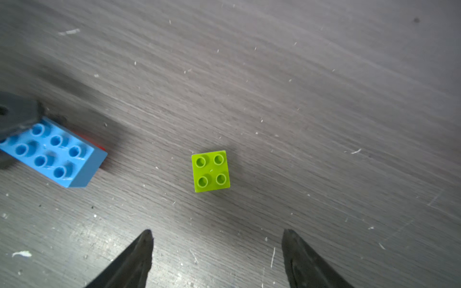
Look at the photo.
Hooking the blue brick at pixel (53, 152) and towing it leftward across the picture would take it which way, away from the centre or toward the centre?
away from the centre
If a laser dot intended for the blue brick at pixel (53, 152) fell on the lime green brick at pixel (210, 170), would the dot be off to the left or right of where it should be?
right
